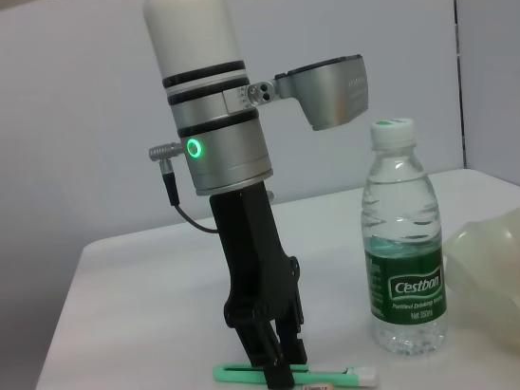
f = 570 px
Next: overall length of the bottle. 18.1 centimeters
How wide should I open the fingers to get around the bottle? 5.7 centimeters
